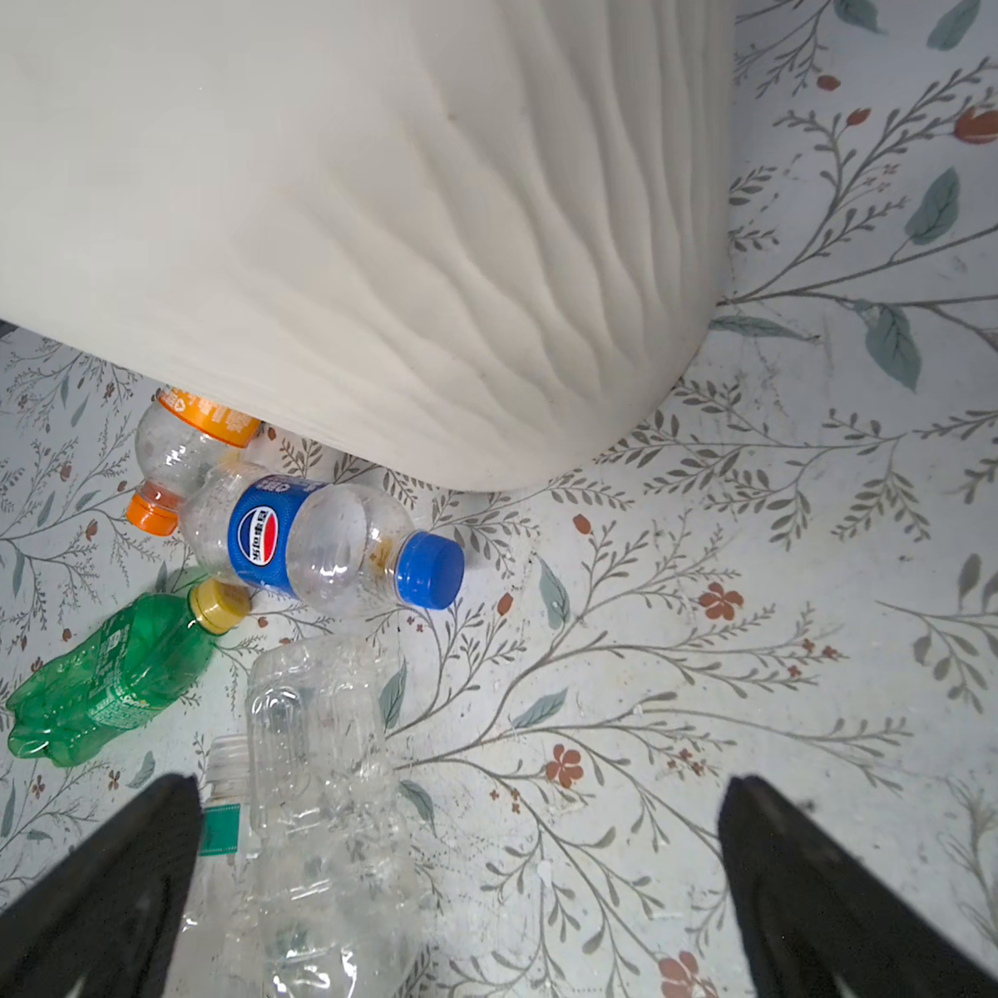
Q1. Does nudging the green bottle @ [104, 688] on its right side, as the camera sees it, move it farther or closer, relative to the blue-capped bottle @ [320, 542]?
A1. Farther.

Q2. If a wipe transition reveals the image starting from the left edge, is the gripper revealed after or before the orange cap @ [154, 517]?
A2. After.

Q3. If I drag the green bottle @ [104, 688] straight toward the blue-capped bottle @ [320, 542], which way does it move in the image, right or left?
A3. Right.

